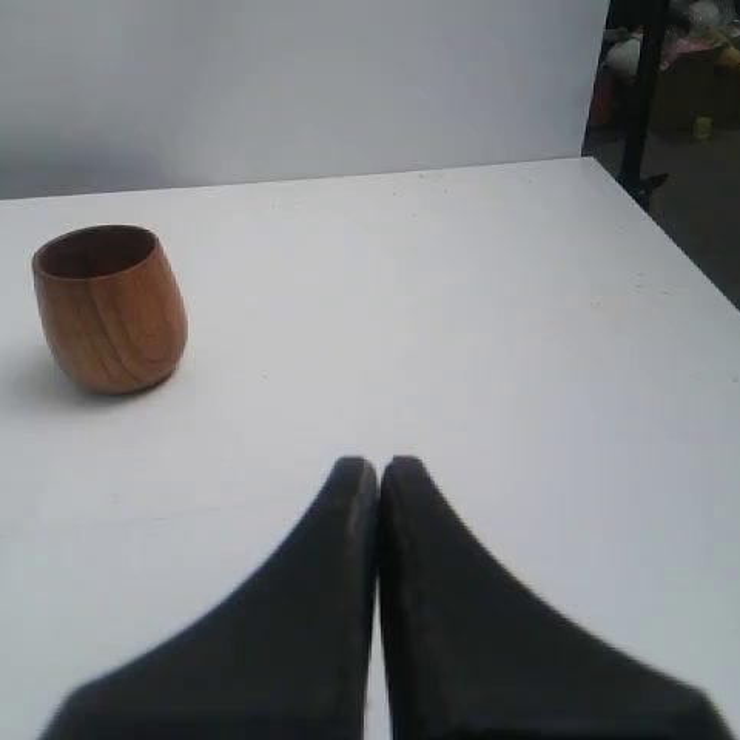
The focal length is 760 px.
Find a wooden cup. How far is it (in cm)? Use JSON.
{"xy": [110, 307], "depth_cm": 39.1}
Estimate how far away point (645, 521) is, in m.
0.347
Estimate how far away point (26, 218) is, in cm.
63.6
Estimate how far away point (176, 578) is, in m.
0.328
